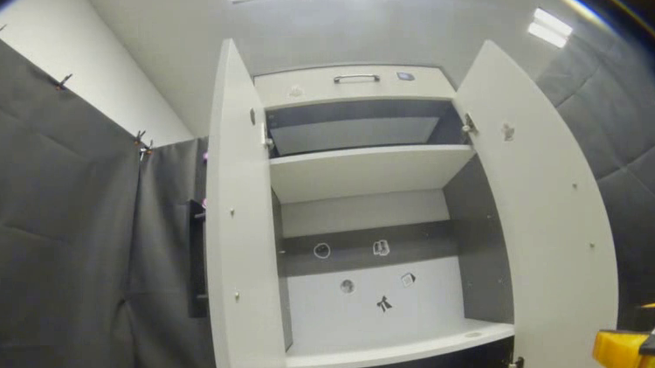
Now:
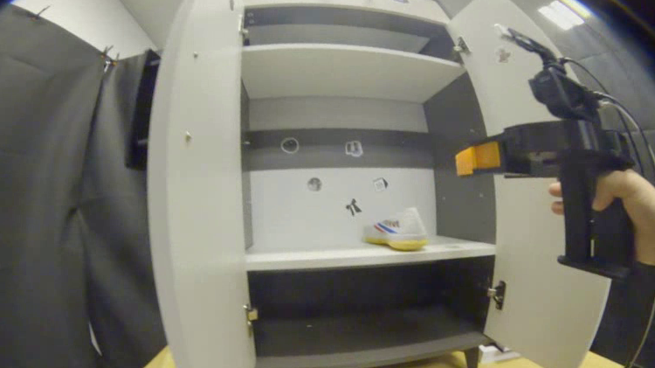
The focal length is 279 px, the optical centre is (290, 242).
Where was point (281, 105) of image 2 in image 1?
[311, 209]
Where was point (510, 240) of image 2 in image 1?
[525, 316]
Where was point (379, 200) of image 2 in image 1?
[408, 295]
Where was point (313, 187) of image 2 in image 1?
[346, 289]
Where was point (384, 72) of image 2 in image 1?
[401, 169]
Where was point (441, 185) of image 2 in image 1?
[465, 271]
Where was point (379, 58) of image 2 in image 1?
[394, 158]
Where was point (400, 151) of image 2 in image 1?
[424, 244]
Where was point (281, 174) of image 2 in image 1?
[316, 278]
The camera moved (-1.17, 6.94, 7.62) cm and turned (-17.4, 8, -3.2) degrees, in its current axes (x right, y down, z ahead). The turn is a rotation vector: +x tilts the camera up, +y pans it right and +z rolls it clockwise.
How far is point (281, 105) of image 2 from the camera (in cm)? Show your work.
Same point in image 1: (311, 209)
Lens distortion: too large to triangulate
Estimated depth ≈ 66.7 cm
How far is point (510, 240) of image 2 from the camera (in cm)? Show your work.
Same point in image 1: (525, 316)
Lens distortion: too large to triangulate
Estimated depth ≈ 39.3 cm
